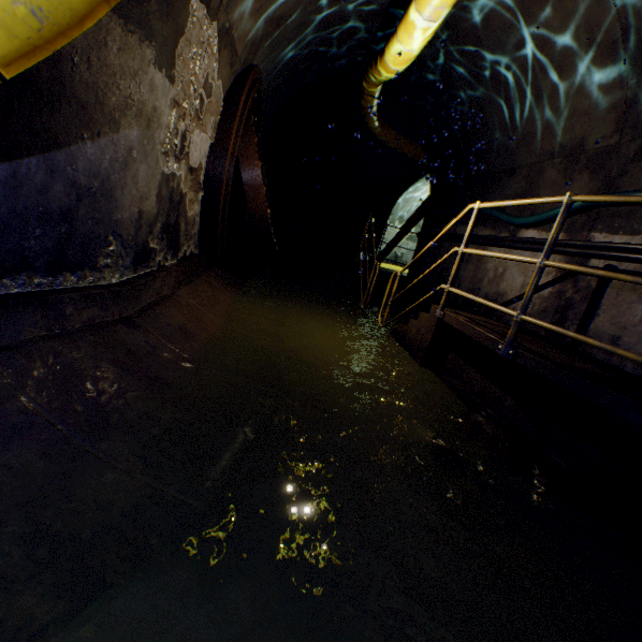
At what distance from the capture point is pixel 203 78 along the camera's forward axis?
336 cm

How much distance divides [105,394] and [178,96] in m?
2.52

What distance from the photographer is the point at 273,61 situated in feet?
17.8

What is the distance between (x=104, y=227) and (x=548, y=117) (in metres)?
5.58

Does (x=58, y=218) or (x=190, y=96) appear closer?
(x=58, y=218)

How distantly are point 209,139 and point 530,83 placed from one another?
4413 mm

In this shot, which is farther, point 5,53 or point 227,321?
point 227,321

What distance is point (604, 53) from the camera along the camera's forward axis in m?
3.76

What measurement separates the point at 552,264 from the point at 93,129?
10.8 ft

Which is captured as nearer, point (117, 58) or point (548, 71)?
point (117, 58)

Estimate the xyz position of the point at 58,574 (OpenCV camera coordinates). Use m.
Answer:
(-0.91, 0.88, 1.17)

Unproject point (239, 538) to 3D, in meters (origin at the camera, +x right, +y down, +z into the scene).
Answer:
(-0.39, 1.04, 1.64)

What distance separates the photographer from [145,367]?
7.72 ft

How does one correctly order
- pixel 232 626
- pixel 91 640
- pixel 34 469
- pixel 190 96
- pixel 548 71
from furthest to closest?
1. pixel 548 71
2. pixel 190 96
3. pixel 34 469
4. pixel 232 626
5. pixel 91 640

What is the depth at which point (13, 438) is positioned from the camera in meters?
1.51

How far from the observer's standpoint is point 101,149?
2.12m

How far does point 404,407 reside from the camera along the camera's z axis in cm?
359

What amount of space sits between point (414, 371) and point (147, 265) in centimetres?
330

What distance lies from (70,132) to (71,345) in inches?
48.1

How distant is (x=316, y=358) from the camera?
14.1 ft

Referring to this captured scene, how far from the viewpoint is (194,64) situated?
305cm

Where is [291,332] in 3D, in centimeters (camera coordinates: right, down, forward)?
(-44, 17, 504)

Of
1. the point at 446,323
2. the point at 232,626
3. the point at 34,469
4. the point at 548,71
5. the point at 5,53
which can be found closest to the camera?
the point at 5,53
